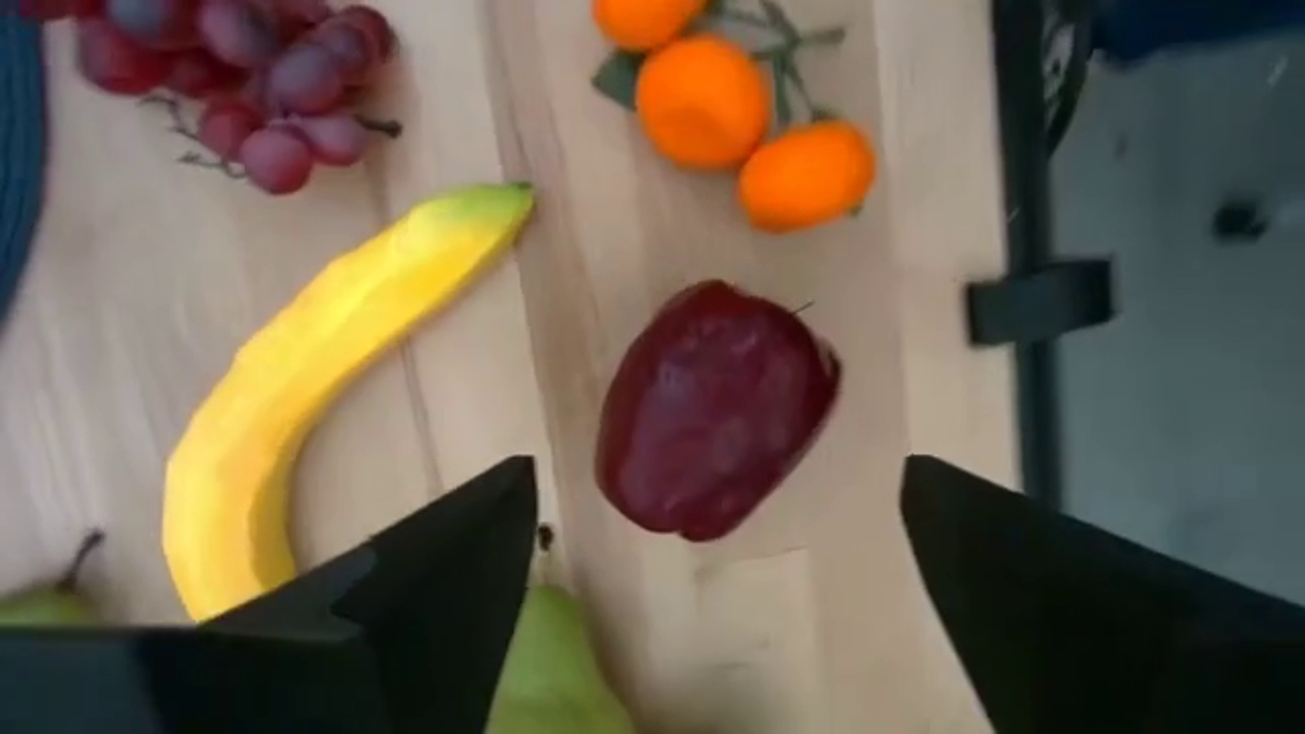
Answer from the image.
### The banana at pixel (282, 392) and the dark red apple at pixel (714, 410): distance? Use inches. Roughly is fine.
Somewhere around 5 in.

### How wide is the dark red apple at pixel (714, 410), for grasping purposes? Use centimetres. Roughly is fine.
I'd say 6 cm.

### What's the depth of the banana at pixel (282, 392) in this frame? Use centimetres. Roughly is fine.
I'd say 21 cm.

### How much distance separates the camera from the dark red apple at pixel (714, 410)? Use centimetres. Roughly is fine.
The depth is 19 cm.

